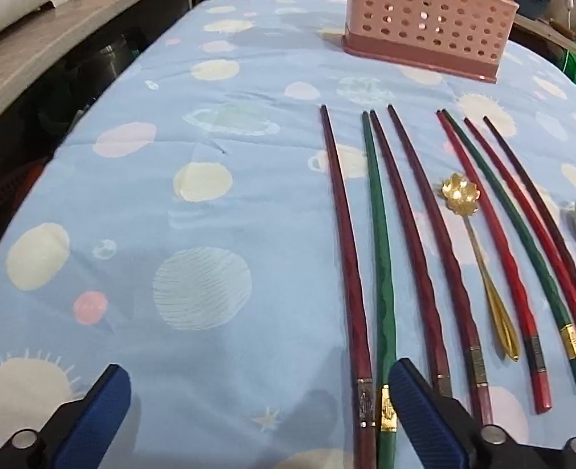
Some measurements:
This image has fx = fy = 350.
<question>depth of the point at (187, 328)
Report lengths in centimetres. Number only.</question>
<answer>14.7</answer>
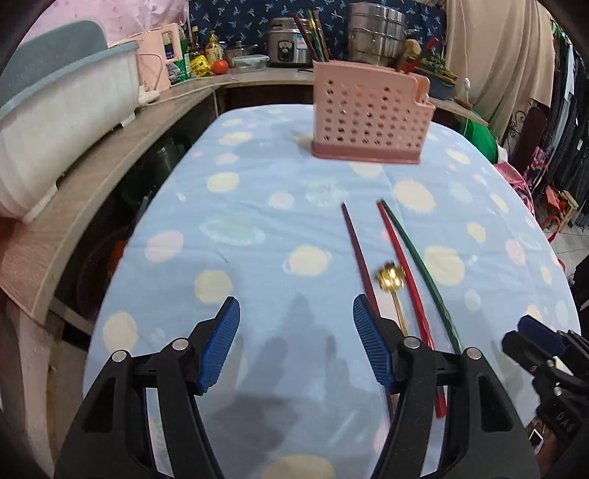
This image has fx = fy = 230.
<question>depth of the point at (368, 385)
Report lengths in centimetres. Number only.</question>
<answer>13.6</answer>
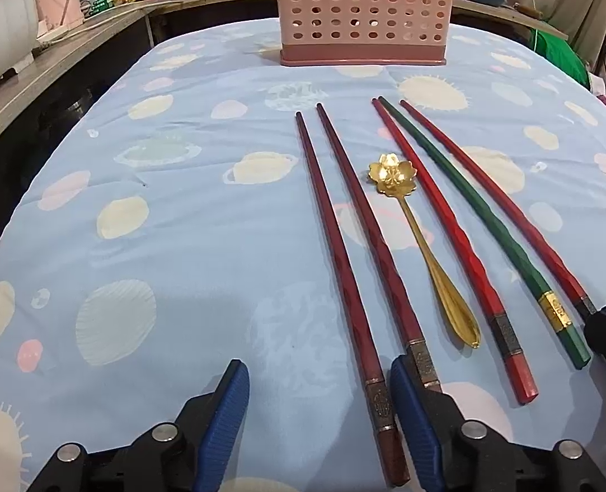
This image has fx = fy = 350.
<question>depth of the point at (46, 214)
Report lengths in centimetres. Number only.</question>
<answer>19.8</answer>
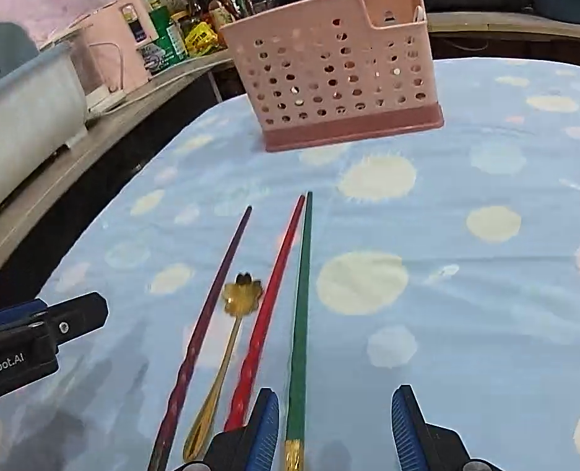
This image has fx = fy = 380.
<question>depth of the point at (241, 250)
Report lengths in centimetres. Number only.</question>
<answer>28.1</answer>
